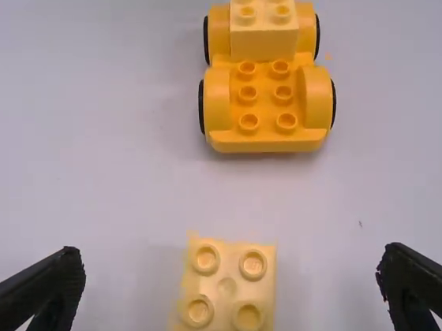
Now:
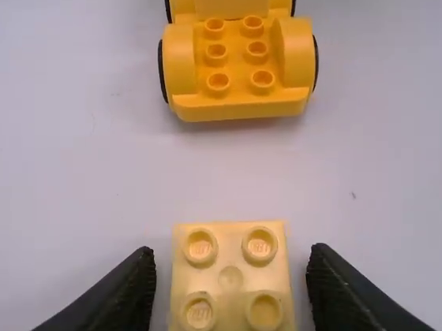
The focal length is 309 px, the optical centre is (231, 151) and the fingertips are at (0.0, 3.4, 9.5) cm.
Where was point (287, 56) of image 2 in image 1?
[309, 101]
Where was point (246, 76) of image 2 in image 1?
[273, 117]
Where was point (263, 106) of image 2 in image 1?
[286, 144]
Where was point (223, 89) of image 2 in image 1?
[253, 129]
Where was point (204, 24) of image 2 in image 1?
[237, 65]
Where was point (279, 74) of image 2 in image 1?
[301, 116]
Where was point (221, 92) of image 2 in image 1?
[251, 131]
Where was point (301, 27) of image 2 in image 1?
[322, 76]
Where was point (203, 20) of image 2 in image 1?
[237, 62]
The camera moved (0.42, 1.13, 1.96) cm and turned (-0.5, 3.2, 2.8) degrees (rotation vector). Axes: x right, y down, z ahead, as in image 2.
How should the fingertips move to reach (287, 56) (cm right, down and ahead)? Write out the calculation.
Match in image 1: (309, 101)
Lens distortion: small
Without the rotation = (309, 101) rotated by (0.5, -3.2, -2.8) degrees = (288, 96)
Shift in y = 96 - 56 = 40 px
Pixels from centre = 96 - 151 = -55 px
Depth = (focal length * move down - pixels from centre * move ahead) / shift = (309 * 1.13 - (-55) * 1.96) / 40 = (349.17 - (-107.8)) / 40 = 456.97 / 40 = 11.4 cm
Right of the camera = (x - centre x) * depth / focal length = (287 - 231) * 11.4 / 309 = 2.1 cm
Down from the camera = (y - centre y) * depth / focal length = (56 - 151) * 11.4 / 309 = -3.5 cm
Offset = (right, down, depth) - fingertips = (2.1, -3.5, 11.4) - (0.0, 3.4, 9.5) = (2.1, -6.9, 1.9) cm
Is that point where the fingertips would close? no
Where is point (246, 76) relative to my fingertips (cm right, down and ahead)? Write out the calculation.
Match in image 1: (273, 117)
Lens distortion: small
Without the rotation = (273, 117) rotated by (0.5, -3.2, -2.8) degrees = (254, 113)
Shift in y = 113 - 76 = 37 px
Pixels from centre = 113 - 151 = -38 px
Depth = (focal length * move down - pixels from centre * move ahead) / shift = (309 * 1.13 - (-38) * 1.96) / 37 = (349.17 - (-74.48)) / 37 = 423.65 / 37 = 11.4 cm
Right of the camera = (x - centre x) * depth / focal length = (246 - 231) * 11.4 / 309 = 0.6 cm
Down from the camera = (y - centre y) * depth / focal length = (76 - 151) * 11.4 / 309 = -2.8 cm
Offset = (right, down, depth) - fingertips = (0.6, -2.8, 11.4) - (0.0, 3.4, 9.5) = (0.6, -6.2, 1.9) cm
Is that point where the fingertips would close? no
